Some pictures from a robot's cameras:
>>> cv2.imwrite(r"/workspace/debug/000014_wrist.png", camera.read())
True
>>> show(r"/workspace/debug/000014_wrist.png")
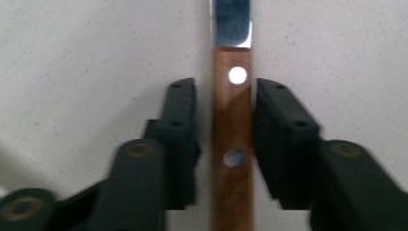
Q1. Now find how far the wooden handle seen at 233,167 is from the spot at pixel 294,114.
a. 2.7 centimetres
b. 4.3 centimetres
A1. a

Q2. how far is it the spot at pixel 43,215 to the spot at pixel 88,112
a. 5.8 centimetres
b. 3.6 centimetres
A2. a

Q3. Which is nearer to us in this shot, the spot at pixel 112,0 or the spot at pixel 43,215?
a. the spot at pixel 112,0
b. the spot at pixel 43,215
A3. b

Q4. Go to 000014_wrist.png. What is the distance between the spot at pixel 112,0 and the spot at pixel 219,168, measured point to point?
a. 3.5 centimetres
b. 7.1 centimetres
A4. b

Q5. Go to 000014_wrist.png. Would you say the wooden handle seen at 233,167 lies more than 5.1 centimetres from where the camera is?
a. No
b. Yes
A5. b

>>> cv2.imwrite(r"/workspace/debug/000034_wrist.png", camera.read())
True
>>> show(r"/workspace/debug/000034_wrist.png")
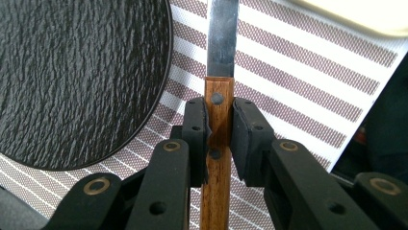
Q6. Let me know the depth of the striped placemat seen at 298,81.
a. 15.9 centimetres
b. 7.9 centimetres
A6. a

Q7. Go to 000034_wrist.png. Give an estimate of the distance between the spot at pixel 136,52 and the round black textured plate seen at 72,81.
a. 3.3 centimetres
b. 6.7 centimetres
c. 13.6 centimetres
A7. b

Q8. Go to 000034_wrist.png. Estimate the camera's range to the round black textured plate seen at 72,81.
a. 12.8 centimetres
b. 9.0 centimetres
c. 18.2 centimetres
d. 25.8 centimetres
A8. c

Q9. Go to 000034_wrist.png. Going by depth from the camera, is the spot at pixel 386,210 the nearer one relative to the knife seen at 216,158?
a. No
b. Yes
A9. b

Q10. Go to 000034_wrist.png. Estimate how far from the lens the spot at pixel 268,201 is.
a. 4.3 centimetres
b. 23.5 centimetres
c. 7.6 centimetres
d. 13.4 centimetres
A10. c

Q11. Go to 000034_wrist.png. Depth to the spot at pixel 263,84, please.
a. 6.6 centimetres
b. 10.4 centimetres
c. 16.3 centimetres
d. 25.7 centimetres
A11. c

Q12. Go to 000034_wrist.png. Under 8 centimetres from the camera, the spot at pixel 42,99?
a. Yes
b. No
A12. b

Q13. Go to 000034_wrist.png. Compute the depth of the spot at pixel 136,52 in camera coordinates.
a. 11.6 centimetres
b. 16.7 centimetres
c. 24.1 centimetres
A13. b

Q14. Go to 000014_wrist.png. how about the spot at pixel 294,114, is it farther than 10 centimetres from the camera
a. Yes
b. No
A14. b

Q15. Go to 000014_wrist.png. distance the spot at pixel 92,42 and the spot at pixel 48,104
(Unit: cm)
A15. 2.8 centimetres

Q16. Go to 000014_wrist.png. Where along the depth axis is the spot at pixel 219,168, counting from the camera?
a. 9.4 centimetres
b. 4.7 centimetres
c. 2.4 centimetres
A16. a

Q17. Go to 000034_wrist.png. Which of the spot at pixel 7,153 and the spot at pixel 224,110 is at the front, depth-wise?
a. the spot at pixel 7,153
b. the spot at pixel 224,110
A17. b

